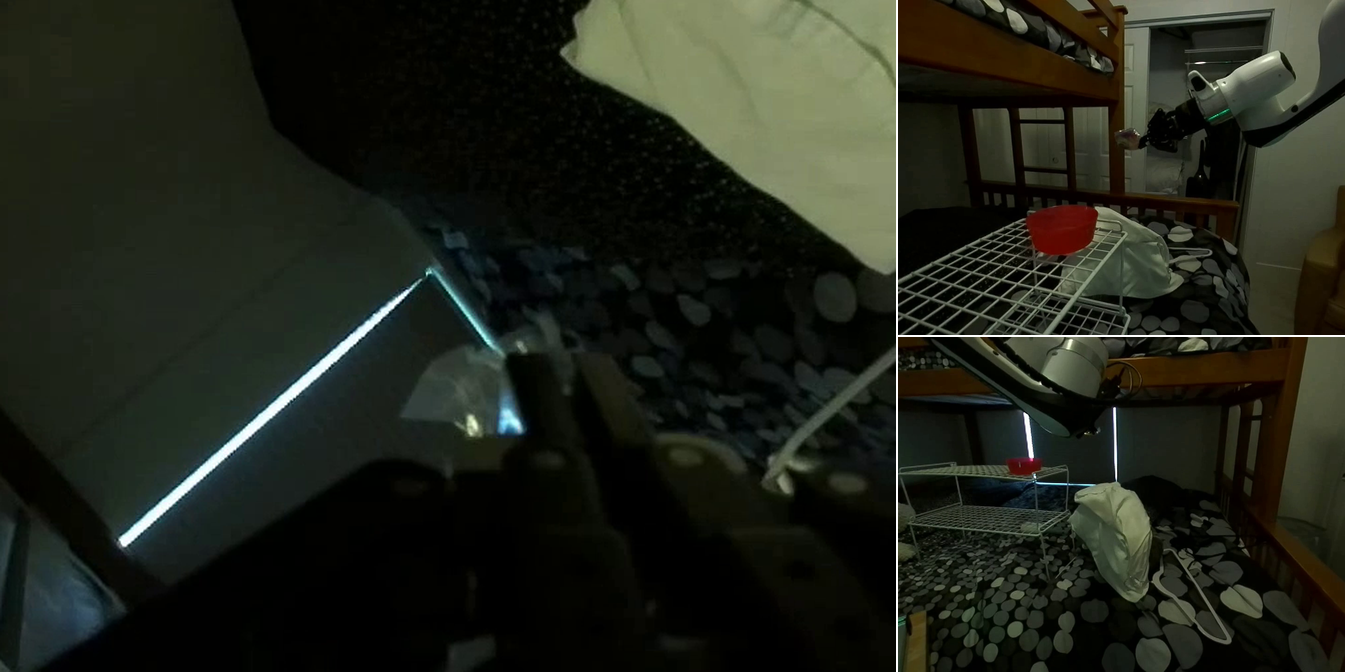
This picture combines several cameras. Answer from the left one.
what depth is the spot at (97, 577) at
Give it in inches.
Close to 47.2 in.

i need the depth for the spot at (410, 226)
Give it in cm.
143.0 cm, roughly.

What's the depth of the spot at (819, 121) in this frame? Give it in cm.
It's roughly 36.7 cm from the lens.

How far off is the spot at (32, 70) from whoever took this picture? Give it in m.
About 1.209 m.

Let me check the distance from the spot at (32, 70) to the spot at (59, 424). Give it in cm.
Around 45.8 cm, point to point.

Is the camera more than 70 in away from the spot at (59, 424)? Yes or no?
No.

